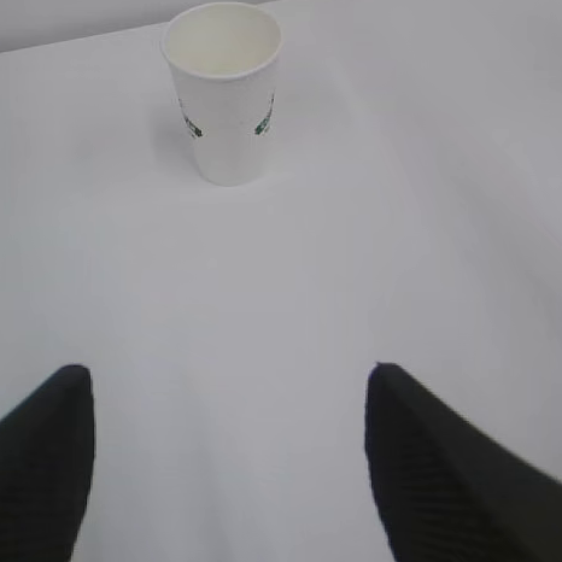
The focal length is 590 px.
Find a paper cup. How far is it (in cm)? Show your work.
Location: (224, 91)
Opposite edges: (180, 107), (275, 78)
Size in pixels = √((275 − 180)² + (107 − 78)²) = 99 px
Actual size ≈ 7.1 cm
Depth = focal length × actual size / size in pixels = 590 × 7.1 / 99 = 42.3 cm
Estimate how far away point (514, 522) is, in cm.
6.7
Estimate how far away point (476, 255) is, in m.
0.42
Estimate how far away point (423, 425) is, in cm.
8.9
